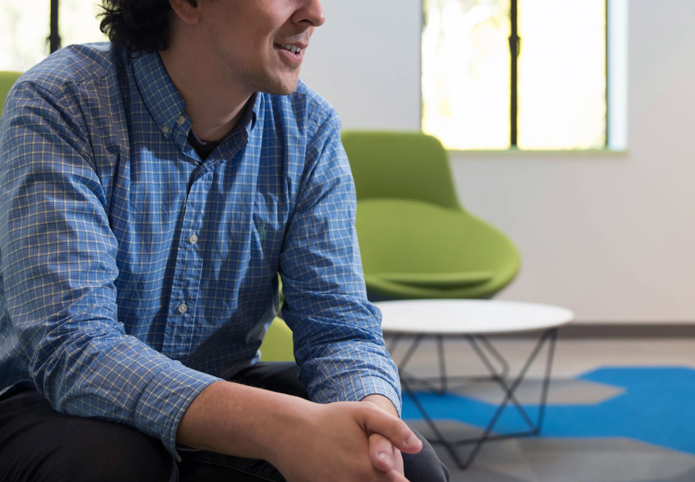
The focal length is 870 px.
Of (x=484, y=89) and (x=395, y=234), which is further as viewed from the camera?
(x=484, y=89)

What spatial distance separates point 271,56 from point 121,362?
1.43 ft

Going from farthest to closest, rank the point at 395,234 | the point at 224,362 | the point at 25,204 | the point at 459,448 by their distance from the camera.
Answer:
the point at 395,234
the point at 459,448
the point at 224,362
the point at 25,204

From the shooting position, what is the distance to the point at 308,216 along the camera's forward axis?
119 centimetres

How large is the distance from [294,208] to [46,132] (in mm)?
347

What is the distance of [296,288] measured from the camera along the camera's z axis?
118cm

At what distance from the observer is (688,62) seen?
15.2 feet

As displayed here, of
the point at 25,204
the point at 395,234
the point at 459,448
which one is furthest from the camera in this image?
the point at 395,234

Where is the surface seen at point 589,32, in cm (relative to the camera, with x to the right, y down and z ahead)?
(141, -121, 495)

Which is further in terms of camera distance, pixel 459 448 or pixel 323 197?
pixel 459 448

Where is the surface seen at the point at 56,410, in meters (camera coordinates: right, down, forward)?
(-0.33, 0.19, 0.99)

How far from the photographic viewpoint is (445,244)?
3.63 meters

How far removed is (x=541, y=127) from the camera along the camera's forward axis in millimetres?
4985

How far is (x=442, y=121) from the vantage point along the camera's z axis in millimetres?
4954

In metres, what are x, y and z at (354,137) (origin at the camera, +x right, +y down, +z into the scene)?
(0.03, -0.44, 3.66)

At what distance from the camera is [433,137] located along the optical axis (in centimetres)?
378

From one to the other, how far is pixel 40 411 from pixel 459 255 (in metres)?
2.71

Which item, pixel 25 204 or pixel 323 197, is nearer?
pixel 25 204

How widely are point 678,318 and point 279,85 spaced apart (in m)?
4.11

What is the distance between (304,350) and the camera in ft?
3.86

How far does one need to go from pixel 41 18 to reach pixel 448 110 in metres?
2.43

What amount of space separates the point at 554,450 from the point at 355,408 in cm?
193

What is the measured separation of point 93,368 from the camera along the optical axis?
0.93m
